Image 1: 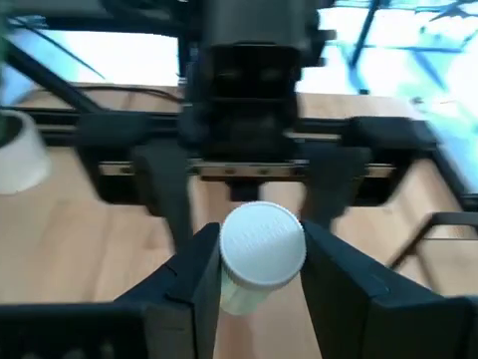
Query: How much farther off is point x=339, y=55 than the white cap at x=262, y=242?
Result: My estimate is 2.615 meters.
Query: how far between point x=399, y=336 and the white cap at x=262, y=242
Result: 0.045 meters
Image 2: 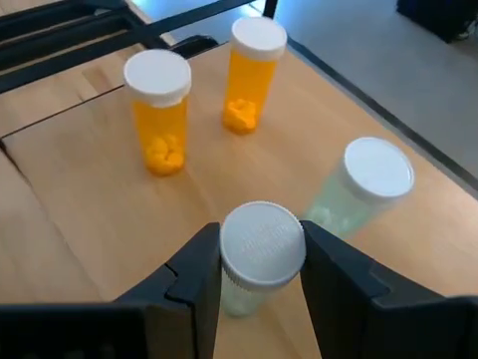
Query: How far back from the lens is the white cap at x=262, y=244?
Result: It's about 0.091 meters away.
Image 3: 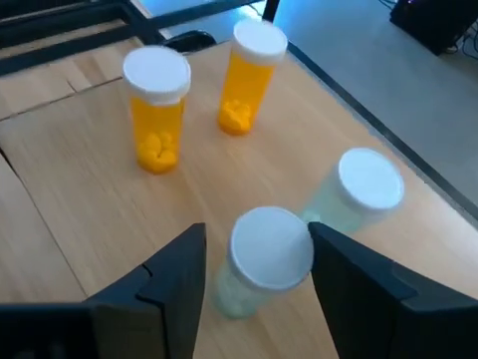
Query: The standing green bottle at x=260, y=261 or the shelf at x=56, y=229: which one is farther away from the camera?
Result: The shelf, it's more distant.
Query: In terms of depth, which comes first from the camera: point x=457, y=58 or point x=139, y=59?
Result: Looks like point x=139, y=59.
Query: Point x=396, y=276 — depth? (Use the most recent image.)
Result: It's 0.069 meters away.
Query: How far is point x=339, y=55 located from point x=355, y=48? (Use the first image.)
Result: 0.125 meters or so.
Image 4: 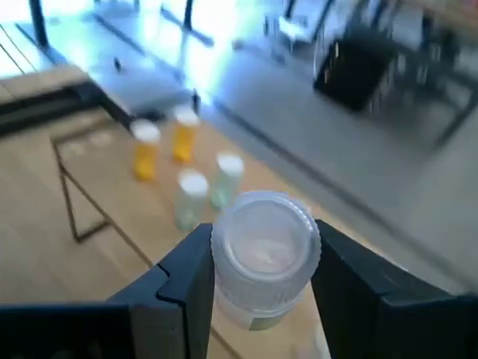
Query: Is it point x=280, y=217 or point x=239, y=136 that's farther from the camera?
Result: Point x=239, y=136 is the more distant one.
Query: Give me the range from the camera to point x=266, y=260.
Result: Somewhere near 0.087 meters.
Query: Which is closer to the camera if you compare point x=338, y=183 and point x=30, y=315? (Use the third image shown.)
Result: Point x=30, y=315, it seems.
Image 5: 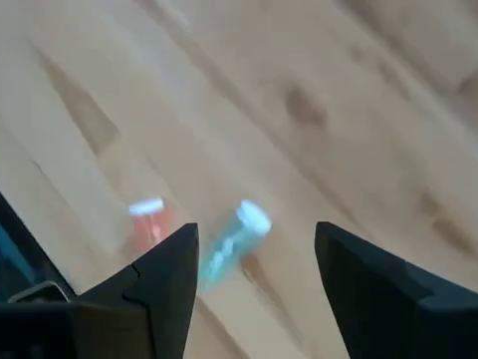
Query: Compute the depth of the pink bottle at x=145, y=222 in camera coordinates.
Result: That's 0.262 meters.
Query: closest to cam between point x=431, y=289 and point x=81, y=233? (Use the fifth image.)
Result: Point x=431, y=289 sits closer.
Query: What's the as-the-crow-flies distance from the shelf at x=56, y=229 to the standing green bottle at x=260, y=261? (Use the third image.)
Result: Around 0.104 meters.
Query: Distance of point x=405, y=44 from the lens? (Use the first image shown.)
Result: Looks like 2.924 meters.
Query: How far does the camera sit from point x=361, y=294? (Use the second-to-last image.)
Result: I'd estimate 0.067 meters.
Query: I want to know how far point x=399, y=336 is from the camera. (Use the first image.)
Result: 0.052 meters from the camera.
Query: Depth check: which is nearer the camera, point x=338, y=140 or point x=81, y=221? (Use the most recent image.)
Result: point x=338, y=140
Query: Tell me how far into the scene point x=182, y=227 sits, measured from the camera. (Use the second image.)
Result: The camera is 0.158 meters from point x=182, y=227.
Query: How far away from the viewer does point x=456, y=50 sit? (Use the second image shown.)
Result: Maybe 2.194 meters.
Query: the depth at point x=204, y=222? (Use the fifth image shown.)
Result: Maybe 0.250 meters.
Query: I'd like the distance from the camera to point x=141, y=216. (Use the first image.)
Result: Depth: 0.431 meters.
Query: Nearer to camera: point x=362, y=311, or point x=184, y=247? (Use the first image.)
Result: point x=362, y=311
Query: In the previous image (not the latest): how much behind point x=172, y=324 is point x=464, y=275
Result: 1.710 meters behind.
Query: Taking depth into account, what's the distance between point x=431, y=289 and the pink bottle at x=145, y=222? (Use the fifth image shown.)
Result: I'd say 0.229 meters.
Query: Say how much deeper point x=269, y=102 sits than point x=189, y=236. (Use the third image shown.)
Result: It's 0.122 meters deeper.
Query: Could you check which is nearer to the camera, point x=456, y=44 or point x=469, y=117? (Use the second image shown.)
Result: I'd say point x=469, y=117.
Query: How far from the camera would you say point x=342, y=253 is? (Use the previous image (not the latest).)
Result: Somewhere near 0.080 meters.
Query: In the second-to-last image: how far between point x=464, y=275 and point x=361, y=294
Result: Estimated: 2.135 meters.
